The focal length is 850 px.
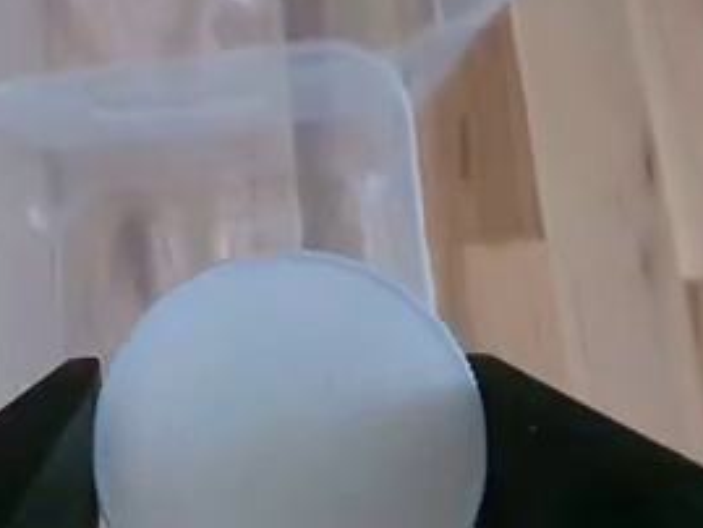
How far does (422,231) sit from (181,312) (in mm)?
227

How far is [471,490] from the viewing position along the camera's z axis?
0.323 ft

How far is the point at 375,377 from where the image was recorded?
0.099 metres

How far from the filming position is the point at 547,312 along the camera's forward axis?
12.43 inches

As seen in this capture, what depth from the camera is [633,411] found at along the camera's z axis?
1.018 feet

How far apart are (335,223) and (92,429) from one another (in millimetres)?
231

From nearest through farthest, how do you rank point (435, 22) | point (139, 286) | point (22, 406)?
point (22, 406) < point (139, 286) < point (435, 22)

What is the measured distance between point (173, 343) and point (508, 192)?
0.794 ft

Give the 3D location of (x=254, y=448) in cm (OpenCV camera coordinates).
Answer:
(-1.1, 2.1, 9.7)

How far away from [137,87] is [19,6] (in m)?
0.064

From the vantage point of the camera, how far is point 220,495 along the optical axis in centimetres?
9.6

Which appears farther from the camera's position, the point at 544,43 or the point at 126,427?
the point at 544,43

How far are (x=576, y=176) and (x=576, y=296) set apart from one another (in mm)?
44

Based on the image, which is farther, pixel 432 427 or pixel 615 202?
pixel 615 202

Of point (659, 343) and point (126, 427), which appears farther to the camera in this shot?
point (659, 343)

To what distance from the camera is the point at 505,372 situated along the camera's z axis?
0.343 ft

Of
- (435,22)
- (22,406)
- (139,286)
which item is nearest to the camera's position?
(22,406)

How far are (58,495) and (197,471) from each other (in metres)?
0.020

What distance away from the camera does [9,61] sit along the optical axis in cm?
32.6

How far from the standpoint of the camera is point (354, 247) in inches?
12.48

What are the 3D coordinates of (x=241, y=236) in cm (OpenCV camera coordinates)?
(-4.2, -1.0, 31.6)

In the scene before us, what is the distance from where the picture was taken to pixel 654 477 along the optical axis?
7.7 cm

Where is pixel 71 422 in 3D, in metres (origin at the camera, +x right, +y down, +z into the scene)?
(-0.028, 0.016, 0.083)
